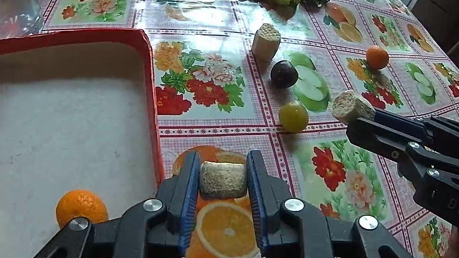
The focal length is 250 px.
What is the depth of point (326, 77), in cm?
27.4
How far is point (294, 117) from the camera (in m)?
0.203
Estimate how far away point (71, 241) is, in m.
0.056
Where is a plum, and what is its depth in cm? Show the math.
Location: (284, 74)
Endpoints: (276, 62), (289, 87)
Span in pixels = sqrt((289 - 276)^2 + (87 - 62)^2) = 28 px
Physical span ≈ 2.7 cm
Depth = focal length * physical span / span in pixels = 250 * 2.7 / 28 = 24.1 cm
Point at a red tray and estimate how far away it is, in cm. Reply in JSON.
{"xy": [148, 87], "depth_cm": 18.8}
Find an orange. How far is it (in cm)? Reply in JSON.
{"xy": [81, 207], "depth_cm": 11.4}
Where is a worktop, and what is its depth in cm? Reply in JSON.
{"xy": [355, 184], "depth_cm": 19.4}
